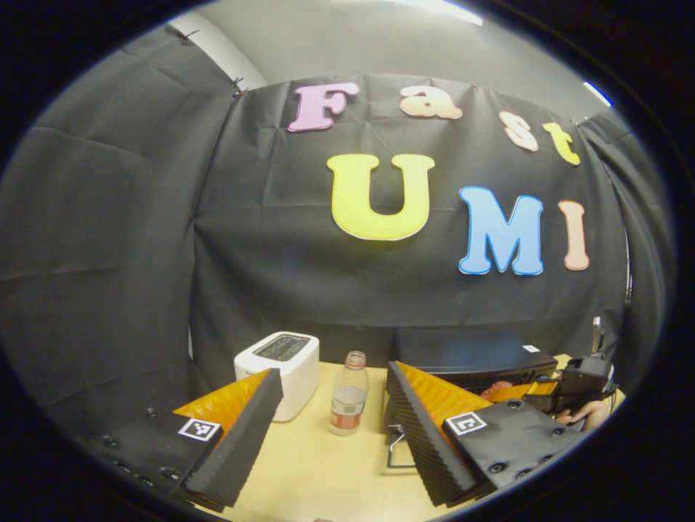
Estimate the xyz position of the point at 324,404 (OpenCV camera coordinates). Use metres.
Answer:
(-0.048, 0.406, 0.477)

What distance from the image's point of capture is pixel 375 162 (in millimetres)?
730

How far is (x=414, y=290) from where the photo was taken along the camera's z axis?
694 millimetres

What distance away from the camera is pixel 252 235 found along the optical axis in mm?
744

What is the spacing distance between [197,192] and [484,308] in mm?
1118

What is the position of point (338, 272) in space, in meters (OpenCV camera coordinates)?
(-0.028, 0.040, 0.726)

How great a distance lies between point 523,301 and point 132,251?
1.259 meters

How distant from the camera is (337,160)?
0.744 metres

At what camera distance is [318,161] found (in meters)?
0.762

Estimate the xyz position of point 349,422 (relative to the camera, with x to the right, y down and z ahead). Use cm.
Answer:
(1.3, 35.7, 35.2)

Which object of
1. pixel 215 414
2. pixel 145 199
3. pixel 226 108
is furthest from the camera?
pixel 226 108

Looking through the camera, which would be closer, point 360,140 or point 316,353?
point 316,353

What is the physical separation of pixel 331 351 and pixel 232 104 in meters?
1.365

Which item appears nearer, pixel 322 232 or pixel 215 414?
pixel 215 414

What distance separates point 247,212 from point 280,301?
376 mm

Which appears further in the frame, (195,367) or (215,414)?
(195,367)

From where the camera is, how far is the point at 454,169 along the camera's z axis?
711mm

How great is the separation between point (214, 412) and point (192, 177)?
879 millimetres

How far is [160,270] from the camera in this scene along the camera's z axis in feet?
1.783

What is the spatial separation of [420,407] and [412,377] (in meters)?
0.037

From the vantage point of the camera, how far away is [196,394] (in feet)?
2.116

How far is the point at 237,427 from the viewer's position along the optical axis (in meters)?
0.064

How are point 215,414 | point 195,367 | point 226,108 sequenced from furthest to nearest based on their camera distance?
point 226,108, point 195,367, point 215,414
